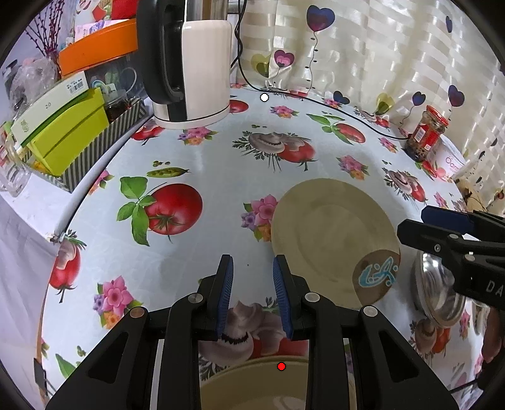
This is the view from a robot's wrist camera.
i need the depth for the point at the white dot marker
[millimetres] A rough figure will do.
379 mm
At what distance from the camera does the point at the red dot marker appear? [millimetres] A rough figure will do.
111 mm
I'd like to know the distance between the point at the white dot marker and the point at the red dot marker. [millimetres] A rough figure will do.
459 mm
